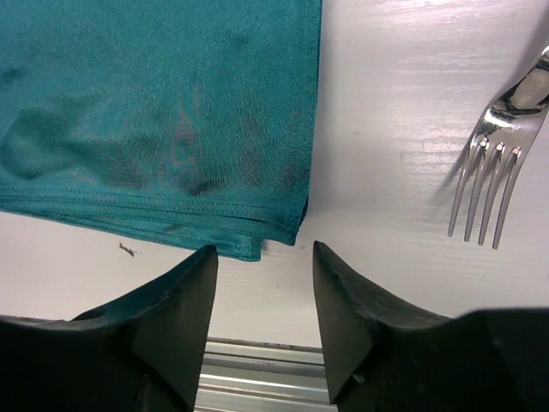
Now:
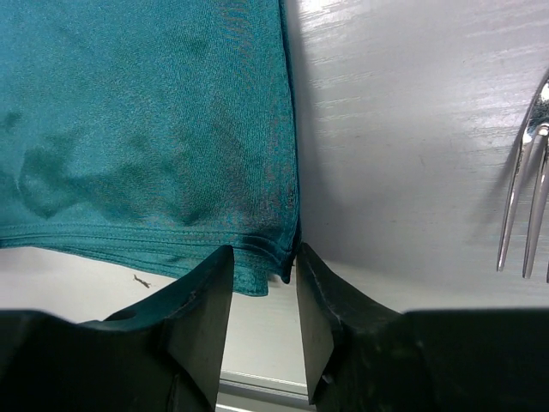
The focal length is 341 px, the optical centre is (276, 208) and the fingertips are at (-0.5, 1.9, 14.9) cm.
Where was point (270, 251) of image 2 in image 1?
[276, 220]
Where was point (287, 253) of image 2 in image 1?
[297, 220]
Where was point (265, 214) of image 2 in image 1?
[275, 188]
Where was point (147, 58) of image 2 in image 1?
[186, 43]
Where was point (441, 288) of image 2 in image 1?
[403, 254]
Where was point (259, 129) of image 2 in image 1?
[281, 117]
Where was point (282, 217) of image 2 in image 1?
[293, 191]
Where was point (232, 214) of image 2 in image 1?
[241, 187]
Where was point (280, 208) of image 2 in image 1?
[292, 183]
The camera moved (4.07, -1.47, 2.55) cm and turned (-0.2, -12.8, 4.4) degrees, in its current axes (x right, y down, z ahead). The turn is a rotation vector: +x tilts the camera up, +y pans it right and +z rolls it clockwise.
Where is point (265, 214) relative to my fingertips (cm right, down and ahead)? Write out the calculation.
Match in image 1: (275, 188)
Lens distortion: small
Without the rotation = (275, 188) rotated by (0.2, 12.8, -4.4) degrees = (351, 183)
Disparity in x = 351 - 265 = 86 px
Pixels from centre = 351 - 276 = 75 px
Depth = (focal length * move right - pixels from centre * move ahead) / disparity = (341 * 4.07 - 75 * 2.55) / 86 = (1387.87 - 191.25) / 86 = 1196.62 / 86 = 13.9 cm
Right of the camera = (x - centre x) * depth / focal length = (265 - 276) * 13.9 / 341 = -0.4 cm
Down from the camera = (y - centre y) * depth / focal length = (214 - 208) * 13.9 / 341 = 0.2 cm
Offset = (right, down, depth) - fingertips = (-0.4, 0.2, 13.9) - (-0.5, 1.9, 14.9) = (0.1, -1.7, -1.0) cm
Would the fingertips close on that exact spot? maybe
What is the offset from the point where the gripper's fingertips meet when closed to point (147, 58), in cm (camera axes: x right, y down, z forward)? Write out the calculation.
Match in image 1: (186, 43)
Lens distortion: small
Without the rotation = (186, 43) rotated by (0.2, 12.8, -4.4) degrees = (252, 52)
Disparity in x = 252 - 147 = 105 px
Pixels from centre = 252 - 276 = -24 px
Depth = (focal length * move right - pixels from centre * move ahead) / disparity = (341 * 4.07 - (-24) * 2.55) / 105 = (1387.87 - (-61.2)) / 105 = 1449.07 / 105 = 13.8 cm
Right of the camera = (x - centre x) * depth / focal length = (147 - 276) * 13.8 / 341 = -5.2 cm
Down from the camera = (y - centre y) * depth / focal length = (58 - 208) * 13.8 / 341 = -6.1 cm
Offset = (right, down, depth) - fingertips = (-5.2, -6.1, 13.8) - (-0.5, 1.9, 14.9) = (-4.7, -8.0, -1.1) cm
Would the fingertips close on that exact spot? no
